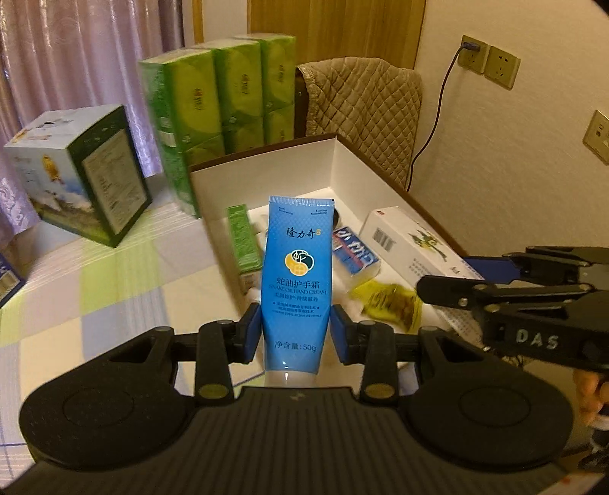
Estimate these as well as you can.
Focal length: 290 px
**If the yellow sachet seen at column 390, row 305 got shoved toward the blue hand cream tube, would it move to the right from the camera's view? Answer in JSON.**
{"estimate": "no"}

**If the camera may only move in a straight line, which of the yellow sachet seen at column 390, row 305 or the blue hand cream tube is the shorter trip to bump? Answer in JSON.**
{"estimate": "the blue hand cream tube"}

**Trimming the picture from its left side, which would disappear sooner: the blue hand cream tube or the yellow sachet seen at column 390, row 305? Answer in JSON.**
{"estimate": "the blue hand cream tube"}

